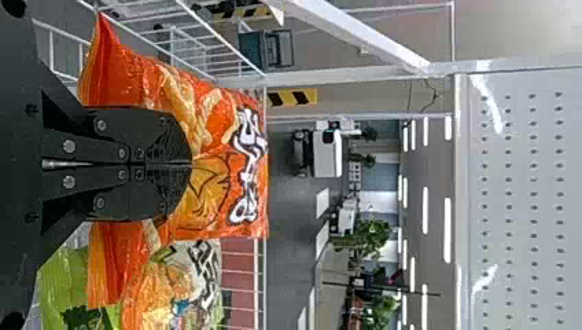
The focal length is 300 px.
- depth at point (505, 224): 35.1 cm
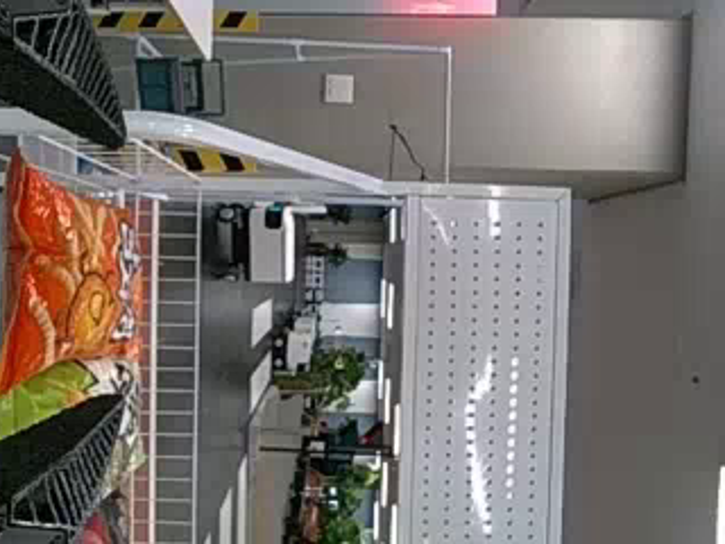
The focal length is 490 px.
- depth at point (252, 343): 713.3 cm
